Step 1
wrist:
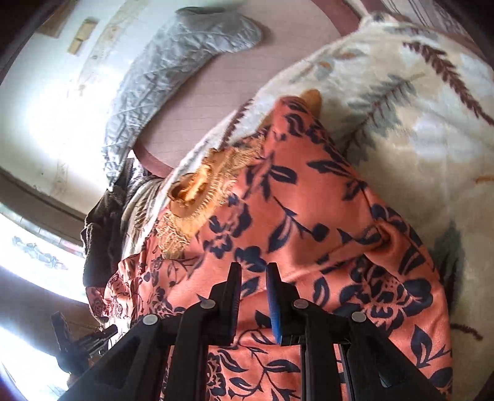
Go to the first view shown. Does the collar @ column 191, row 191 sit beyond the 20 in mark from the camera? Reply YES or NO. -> NO.
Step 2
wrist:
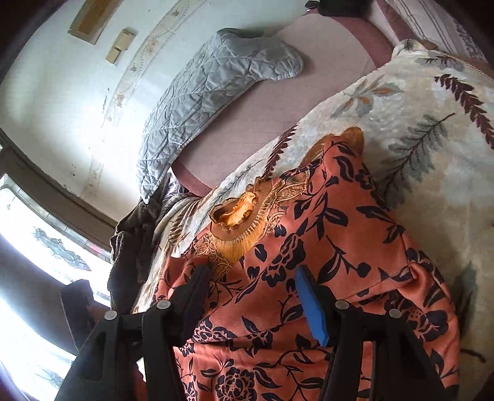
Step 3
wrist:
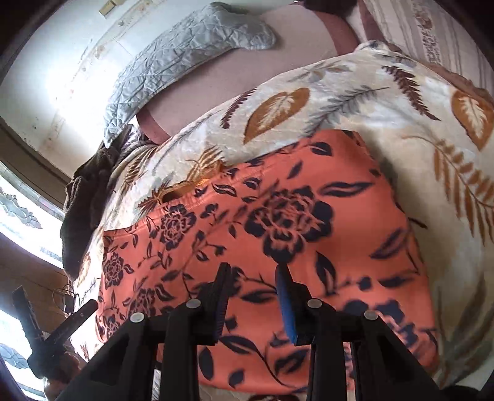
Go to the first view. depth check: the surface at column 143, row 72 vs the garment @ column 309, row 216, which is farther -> The surface at column 143, row 72.
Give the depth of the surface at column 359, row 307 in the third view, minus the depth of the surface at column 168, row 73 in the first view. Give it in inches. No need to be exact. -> -7 in.
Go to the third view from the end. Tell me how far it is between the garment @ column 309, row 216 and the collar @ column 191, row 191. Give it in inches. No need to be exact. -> 10 in.
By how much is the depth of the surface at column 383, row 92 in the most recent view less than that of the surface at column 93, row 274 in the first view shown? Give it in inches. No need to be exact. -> 12 in.
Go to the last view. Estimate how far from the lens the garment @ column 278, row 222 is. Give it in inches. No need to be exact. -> 7 in.
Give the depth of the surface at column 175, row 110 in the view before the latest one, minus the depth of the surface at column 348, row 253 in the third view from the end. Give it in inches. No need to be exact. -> 11 in.
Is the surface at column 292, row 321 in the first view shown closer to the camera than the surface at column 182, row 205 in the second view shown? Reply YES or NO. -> YES.
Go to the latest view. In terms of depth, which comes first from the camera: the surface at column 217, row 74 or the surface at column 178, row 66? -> The surface at column 178, row 66.
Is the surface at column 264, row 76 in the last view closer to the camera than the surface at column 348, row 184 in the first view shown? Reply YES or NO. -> NO.
